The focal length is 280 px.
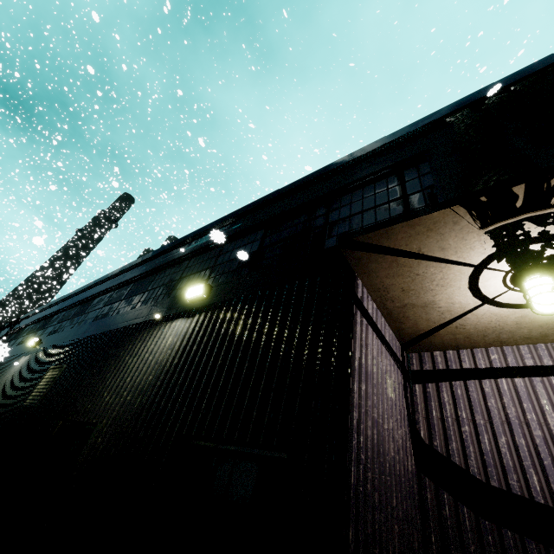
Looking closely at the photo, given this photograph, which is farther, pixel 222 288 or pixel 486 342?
pixel 222 288

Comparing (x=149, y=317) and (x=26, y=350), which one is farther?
(x=26, y=350)

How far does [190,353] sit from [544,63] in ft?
20.0

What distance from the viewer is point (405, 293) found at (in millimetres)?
3309

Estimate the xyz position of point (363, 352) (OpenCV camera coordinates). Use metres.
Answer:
(0.88, 0.77, 2.83)

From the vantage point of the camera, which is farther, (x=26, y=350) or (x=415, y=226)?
(x=26, y=350)

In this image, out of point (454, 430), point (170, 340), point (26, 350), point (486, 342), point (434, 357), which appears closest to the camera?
point (454, 430)

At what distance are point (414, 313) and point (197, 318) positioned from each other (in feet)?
10.7

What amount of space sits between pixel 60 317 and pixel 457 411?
534 inches

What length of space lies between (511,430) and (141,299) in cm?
746

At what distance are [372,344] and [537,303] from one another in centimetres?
151

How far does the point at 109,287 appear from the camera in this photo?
30.4 feet

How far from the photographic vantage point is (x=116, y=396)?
14.8 ft

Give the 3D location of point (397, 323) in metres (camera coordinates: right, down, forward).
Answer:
(1.65, 0.63, 3.79)

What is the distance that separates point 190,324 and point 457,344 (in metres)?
4.06

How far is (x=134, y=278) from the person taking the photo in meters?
8.47

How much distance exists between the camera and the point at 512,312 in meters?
3.17

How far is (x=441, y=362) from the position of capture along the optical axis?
399 centimetres

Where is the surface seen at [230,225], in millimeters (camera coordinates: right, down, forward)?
(-1097, -1219, 6559)

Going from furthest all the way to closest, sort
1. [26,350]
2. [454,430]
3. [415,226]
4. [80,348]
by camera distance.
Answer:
1. [26,350]
2. [80,348]
3. [454,430]
4. [415,226]

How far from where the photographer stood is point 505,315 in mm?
3232

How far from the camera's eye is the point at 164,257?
7.94 m

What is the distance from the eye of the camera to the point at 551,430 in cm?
296
